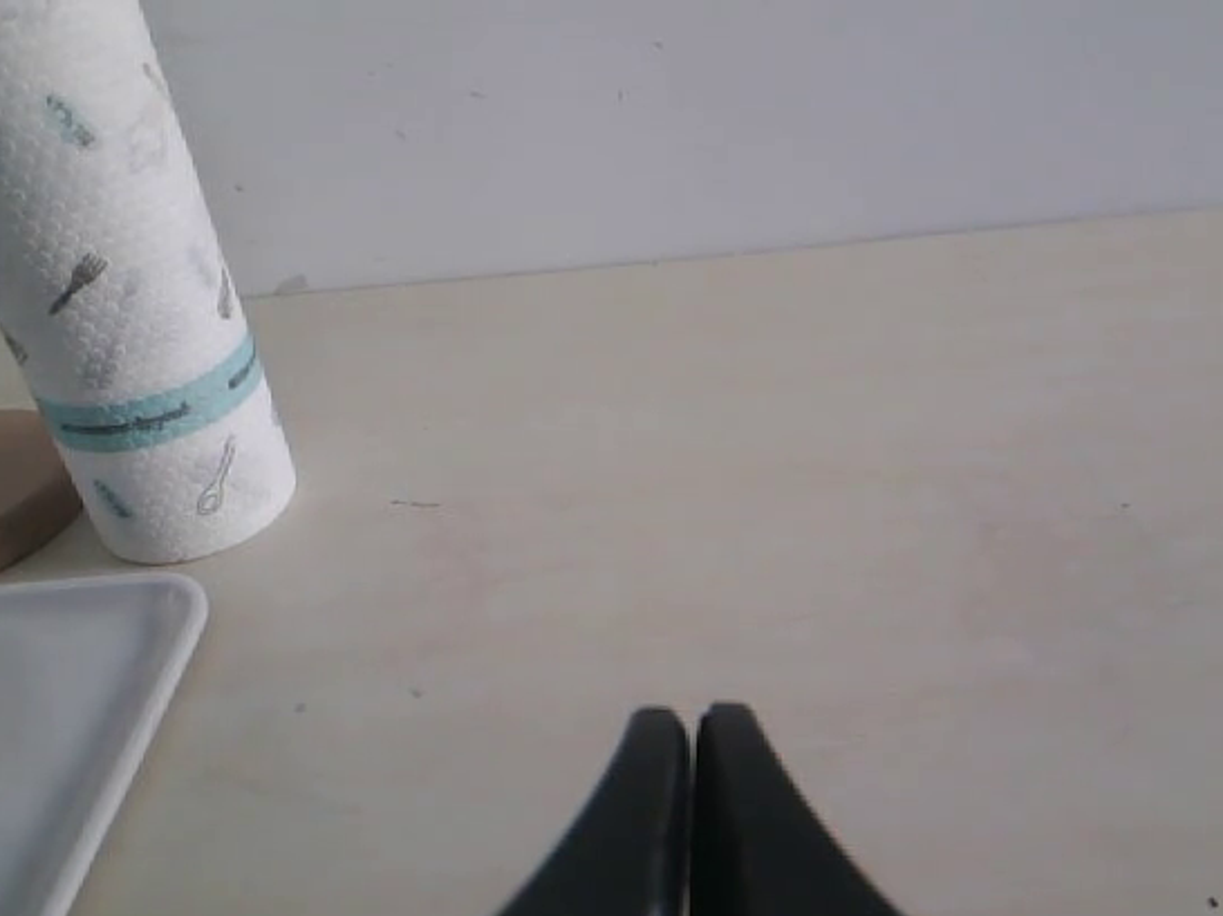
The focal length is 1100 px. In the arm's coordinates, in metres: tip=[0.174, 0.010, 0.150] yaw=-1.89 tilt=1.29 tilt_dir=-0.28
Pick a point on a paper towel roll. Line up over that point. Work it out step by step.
Paper towel roll: pixel (133, 294)
Spot straight below the gripper: below the picture
Offset right in the picture ≈ -0.206 m
Offset up in the picture ≈ 0.280 m
Picture right, in the arm's axes = (cos(yaw), sin(yaw)) = (cos(-1.89), sin(-1.89)) = (-0.314, -0.949)
Picture up, in the arm's axes = (-sin(yaw), cos(yaw)) = (0.949, -0.314)
Move = offset right * picture right + offset up * picture up = -0.206 * (-0.314, -0.949) + 0.280 * (0.949, -0.314) = (0.330, 0.108) m
New position = tip + move = (0.174, 0.010) + (0.330, 0.108) = (0.504, 0.118) m
Distance to move = sqrt(0.330^2 + 0.108^2) = 0.347 m
Lined up already (within 0.02 m)? 0.347 >= 0.02, so no
